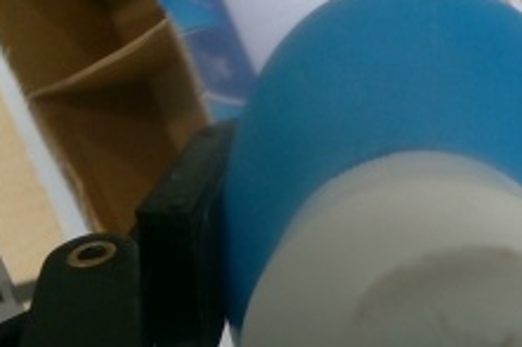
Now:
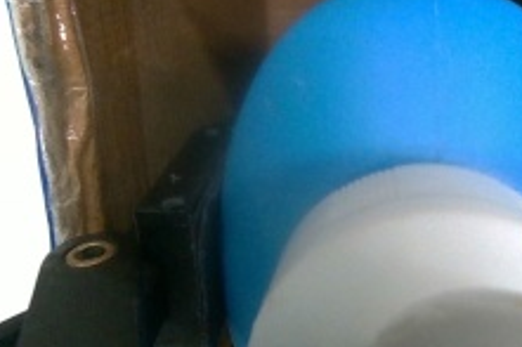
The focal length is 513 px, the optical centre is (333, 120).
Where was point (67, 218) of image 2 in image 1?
[88, 213]
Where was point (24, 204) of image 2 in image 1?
hidden
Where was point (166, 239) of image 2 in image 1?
on the gripper
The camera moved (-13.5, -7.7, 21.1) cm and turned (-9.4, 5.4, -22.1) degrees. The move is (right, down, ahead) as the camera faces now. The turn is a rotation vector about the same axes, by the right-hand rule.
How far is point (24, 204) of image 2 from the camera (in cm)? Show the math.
In image 1: hidden, so can't triangulate
Depth by eye ~ 26.4 cm
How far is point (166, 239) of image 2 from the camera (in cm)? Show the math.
In image 1: it moves with the camera, so can't triangulate
Depth by eye ~ 7.1 cm
